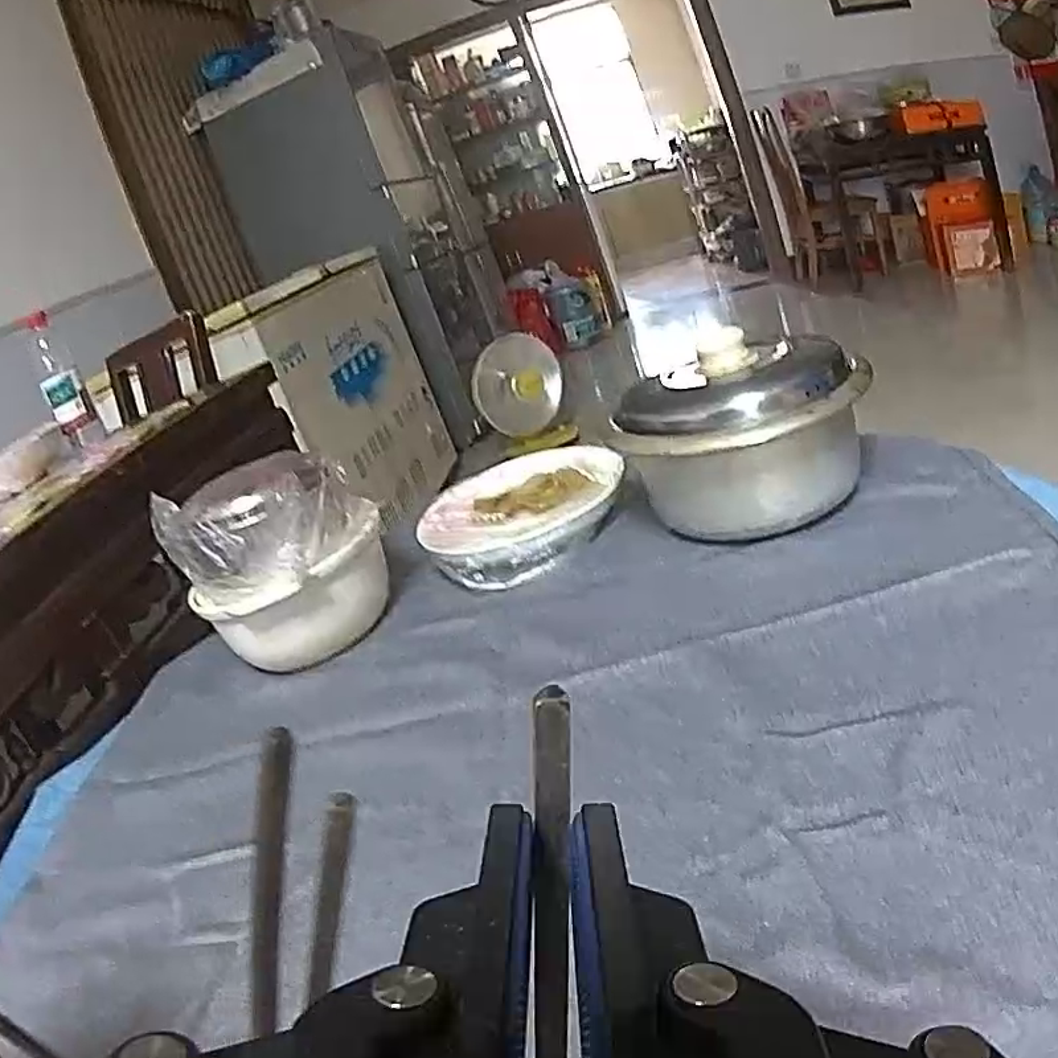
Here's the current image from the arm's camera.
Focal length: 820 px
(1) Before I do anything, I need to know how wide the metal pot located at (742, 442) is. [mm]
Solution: About 189 millimeters across.
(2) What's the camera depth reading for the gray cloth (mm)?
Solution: Somewhere near 348 millimeters.
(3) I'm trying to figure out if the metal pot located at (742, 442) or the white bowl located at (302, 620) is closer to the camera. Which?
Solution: The metal pot is closest.
